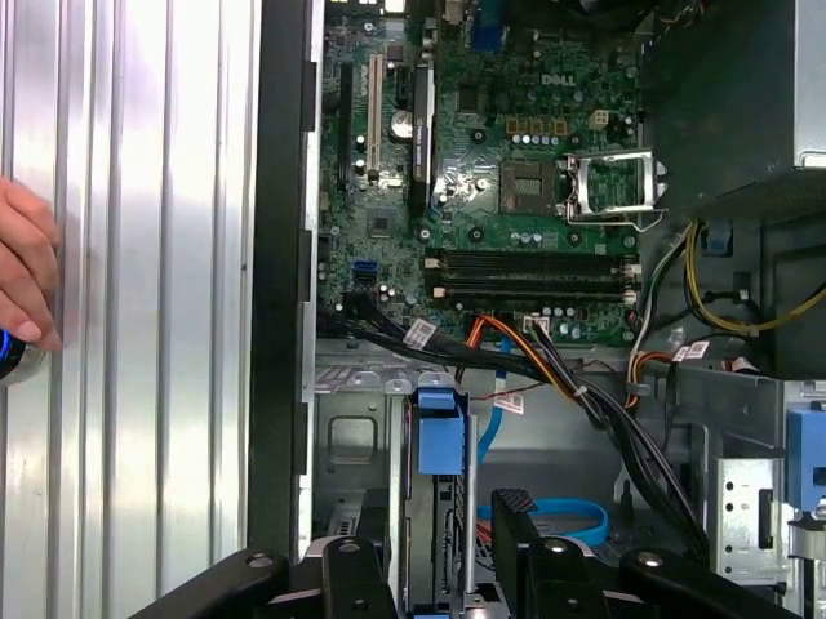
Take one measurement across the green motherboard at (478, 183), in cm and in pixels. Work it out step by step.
Actual span ≈ 20.6 cm
Edge pixels: (471, 318), (485, 49)
Span in pixels = √((485 − 471)² + (318 − 49)²) = 269 px
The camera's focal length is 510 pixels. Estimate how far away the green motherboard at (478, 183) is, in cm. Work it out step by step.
Depth = focal length × actual span ÷ span in pixels = 510 × 20.6 ÷ 269 = 39.1 cm
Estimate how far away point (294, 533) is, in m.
0.224
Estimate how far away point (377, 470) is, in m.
0.391
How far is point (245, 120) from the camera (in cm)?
39.6
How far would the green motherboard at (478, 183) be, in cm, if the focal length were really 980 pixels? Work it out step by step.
Depth = focal length × actual span ÷ span in pixels = 980 × 20.6 ÷ 269 = 75.0 cm
